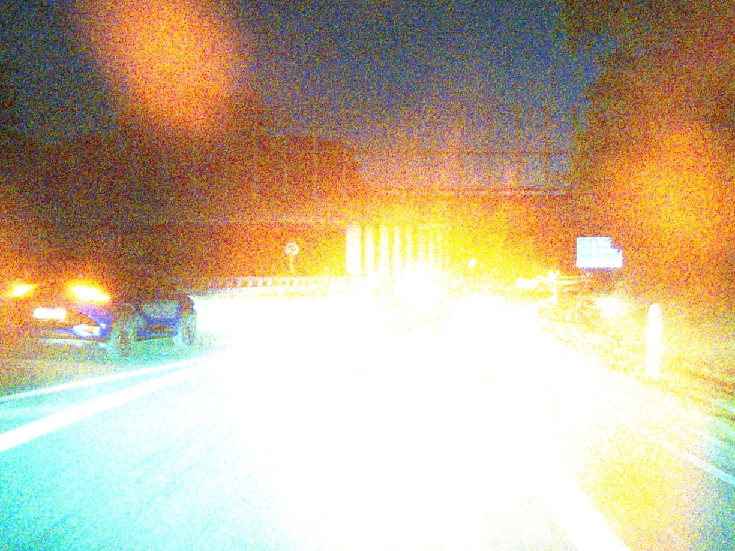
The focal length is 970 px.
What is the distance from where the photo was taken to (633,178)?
23141 mm

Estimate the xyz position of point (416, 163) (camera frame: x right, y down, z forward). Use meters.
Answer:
(3.38, -7.34, 66.36)

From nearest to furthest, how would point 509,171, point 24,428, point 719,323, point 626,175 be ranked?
1. point 24,428
2. point 626,175
3. point 719,323
4. point 509,171

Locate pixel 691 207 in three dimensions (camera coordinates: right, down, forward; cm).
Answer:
(697, -139, 2080)

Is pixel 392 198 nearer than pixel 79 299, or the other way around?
pixel 79 299

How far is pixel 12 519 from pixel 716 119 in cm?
1963

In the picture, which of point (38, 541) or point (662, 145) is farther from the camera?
point (662, 145)

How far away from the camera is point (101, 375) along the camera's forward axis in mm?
14367

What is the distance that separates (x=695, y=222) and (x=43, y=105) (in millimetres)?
51804

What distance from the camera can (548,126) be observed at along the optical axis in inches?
2646

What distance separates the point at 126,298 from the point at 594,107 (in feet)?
43.7

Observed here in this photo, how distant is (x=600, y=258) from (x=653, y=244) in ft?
127

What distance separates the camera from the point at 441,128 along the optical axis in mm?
66443

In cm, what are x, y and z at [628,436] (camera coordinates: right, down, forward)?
(276, 163, 1025)

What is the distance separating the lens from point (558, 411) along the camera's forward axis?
12.1 meters

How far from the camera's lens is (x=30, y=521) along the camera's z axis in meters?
6.00

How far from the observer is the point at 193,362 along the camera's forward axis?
16.8 metres

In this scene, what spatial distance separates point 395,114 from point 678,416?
185 ft

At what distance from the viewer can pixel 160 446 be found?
28.3 ft

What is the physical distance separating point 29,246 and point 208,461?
6805cm

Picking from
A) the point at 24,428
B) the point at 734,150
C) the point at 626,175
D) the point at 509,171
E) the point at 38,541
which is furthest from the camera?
the point at 509,171

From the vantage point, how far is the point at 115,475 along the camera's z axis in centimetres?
741
